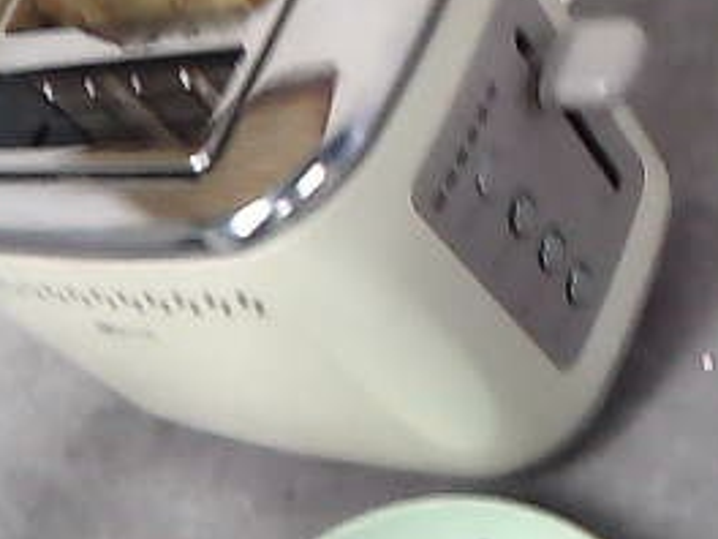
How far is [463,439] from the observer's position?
41.9 cm

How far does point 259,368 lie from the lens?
0.411 meters

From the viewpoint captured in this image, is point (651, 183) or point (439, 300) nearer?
point (439, 300)

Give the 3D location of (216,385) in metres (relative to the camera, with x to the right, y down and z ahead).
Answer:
(-0.053, 0.043, 0.451)

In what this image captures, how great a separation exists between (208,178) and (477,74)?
82 millimetres

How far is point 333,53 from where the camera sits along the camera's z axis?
1.128 ft

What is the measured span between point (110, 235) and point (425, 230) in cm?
9.3

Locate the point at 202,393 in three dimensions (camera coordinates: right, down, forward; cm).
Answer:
(-6.1, 4.8, 47.4)

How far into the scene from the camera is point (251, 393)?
1.462 feet

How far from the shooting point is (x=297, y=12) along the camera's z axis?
36.3 cm

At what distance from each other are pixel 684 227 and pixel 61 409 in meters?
0.328

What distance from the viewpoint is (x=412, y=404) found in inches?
15.74

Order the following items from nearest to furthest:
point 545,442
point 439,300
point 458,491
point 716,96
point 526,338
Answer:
1. point 439,300
2. point 526,338
3. point 545,442
4. point 458,491
5. point 716,96

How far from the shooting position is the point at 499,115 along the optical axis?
14.46 inches

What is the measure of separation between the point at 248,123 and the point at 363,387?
0.098m

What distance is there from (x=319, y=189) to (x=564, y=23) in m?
0.115

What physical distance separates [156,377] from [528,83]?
0.194 metres

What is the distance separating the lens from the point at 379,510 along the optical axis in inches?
17.64

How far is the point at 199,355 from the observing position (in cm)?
42.2

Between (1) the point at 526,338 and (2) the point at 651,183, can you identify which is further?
(2) the point at 651,183

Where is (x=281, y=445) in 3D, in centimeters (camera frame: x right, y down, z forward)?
(-3.2, 7.3, 50.5)

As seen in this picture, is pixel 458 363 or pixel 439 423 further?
pixel 439 423

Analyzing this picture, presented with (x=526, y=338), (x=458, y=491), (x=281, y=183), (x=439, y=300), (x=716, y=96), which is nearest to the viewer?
(x=281, y=183)
